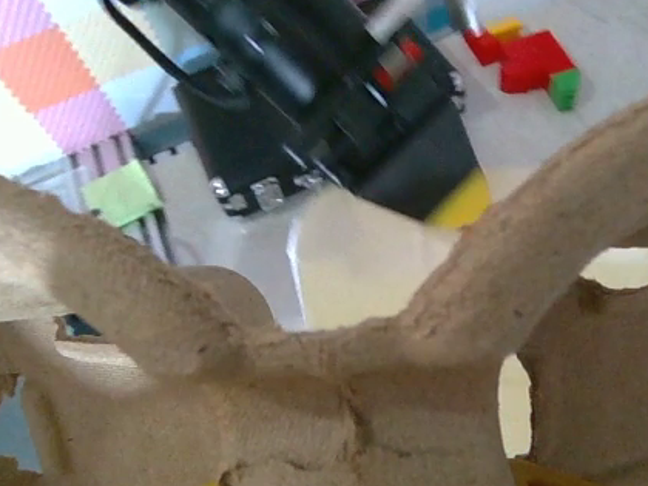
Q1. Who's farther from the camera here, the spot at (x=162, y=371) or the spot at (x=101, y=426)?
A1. spot at (x=101, y=426)

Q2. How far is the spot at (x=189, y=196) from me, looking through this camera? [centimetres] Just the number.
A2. 73.4

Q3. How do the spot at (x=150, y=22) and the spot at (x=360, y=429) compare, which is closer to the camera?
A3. spot at (x=360, y=429)

